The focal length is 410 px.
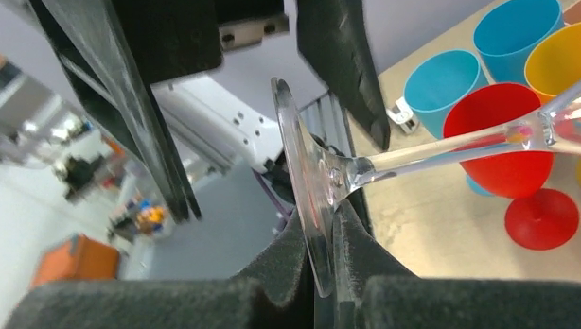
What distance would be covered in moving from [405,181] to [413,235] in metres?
0.092

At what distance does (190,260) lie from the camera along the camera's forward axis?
80.5 cm

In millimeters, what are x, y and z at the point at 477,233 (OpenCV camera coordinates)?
(217, 80, 458)

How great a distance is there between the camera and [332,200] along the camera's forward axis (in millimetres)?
125

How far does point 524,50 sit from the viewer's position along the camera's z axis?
13.66 inches

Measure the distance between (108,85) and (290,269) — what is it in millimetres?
80

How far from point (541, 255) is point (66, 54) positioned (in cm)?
43.6

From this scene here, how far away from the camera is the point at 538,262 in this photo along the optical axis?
394mm

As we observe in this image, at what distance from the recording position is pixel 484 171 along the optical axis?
1.078 ft

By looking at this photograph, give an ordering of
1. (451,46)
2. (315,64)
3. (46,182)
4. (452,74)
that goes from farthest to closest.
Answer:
(46,182) > (451,46) > (452,74) > (315,64)

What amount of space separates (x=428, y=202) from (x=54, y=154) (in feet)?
3.411

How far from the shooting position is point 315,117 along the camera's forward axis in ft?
2.705

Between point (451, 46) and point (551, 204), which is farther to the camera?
point (451, 46)

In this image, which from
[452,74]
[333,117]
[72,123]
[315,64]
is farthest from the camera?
[72,123]

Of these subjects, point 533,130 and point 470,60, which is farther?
point 470,60

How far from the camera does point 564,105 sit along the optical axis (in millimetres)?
124

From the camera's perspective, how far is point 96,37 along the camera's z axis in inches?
4.79

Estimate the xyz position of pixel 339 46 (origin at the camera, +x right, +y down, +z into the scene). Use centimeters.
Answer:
(1.8, -4.4, 15.2)

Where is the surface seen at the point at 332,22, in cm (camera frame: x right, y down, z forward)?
(1.6, -5.3, 15.1)

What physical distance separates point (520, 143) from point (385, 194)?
0.469m

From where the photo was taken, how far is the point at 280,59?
78.5 centimetres

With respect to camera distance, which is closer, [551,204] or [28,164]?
[551,204]

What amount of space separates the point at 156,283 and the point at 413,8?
0.771 metres
